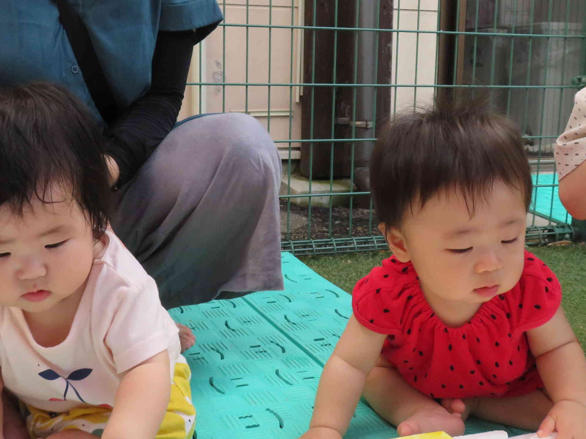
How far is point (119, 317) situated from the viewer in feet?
2.46

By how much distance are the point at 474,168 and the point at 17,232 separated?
47cm

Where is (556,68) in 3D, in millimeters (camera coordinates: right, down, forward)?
(747, -434, 2112)

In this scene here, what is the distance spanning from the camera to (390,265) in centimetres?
92

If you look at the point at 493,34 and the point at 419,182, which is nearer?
the point at 419,182

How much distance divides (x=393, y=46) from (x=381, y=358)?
166 cm

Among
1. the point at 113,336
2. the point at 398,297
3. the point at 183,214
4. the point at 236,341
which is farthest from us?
the point at 236,341

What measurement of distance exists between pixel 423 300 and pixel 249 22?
1352mm

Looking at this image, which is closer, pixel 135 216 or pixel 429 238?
pixel 429 238

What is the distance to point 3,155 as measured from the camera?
2.15ft

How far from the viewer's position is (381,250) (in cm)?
190

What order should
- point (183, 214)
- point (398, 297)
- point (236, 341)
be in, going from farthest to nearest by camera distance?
point (236, 341) → point (183, 214) → point (398, 297)

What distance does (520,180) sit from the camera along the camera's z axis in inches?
31.4

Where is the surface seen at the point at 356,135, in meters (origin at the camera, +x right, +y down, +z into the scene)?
(0.22, -0.29, 2.50)

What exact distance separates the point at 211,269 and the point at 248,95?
1.58 m

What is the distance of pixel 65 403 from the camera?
2.71 feet

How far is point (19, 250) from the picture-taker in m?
0.67

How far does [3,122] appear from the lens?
664 mm

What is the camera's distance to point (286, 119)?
2.69 metres

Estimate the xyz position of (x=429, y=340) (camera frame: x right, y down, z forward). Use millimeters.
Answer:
(166, 148, 910)

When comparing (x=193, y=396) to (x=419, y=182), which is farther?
(x=193, y=396)

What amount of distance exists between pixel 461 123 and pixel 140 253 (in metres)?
0.53

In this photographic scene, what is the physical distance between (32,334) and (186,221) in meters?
0.33
